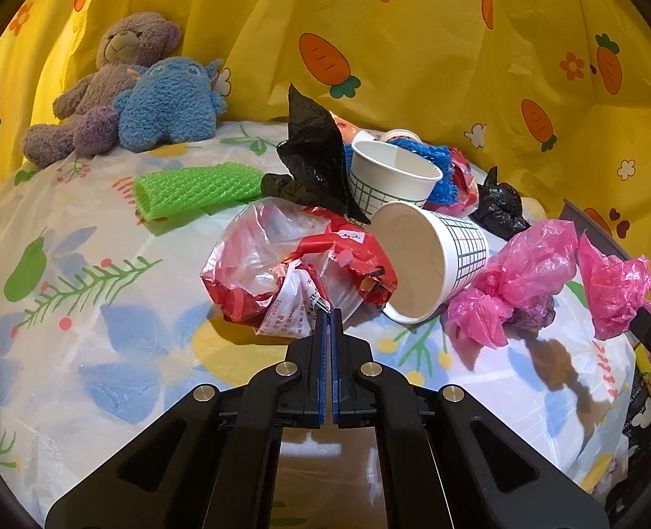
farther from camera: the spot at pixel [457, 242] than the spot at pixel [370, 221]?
No
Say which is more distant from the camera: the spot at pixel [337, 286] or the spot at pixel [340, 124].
spot at pixel [340, 124]
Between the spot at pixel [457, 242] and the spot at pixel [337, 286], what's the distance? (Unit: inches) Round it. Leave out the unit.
3
